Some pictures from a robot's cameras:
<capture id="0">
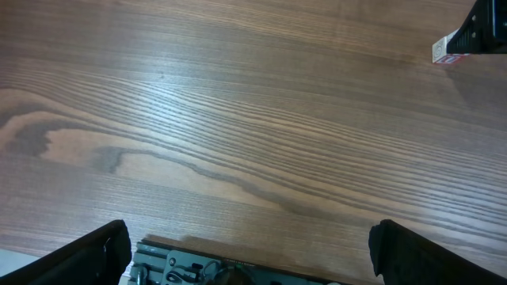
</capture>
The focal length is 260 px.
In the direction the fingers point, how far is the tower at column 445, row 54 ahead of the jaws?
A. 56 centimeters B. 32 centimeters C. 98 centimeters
B.
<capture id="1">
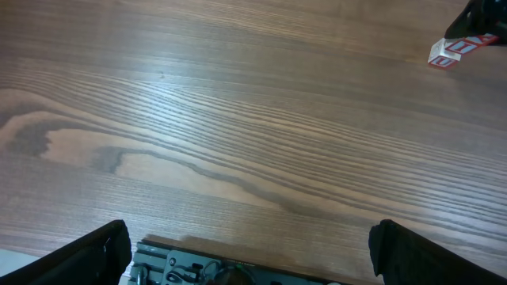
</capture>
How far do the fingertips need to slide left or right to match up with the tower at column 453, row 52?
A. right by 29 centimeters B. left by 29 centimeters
A.
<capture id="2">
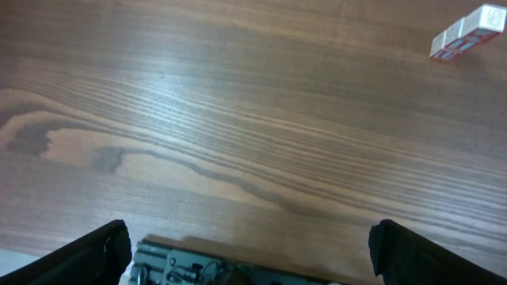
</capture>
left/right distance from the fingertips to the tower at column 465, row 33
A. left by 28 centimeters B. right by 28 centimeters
B.
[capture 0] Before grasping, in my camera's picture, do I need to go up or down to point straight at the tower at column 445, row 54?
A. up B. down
A.
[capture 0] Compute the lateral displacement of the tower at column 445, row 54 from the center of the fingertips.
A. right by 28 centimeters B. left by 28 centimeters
A.
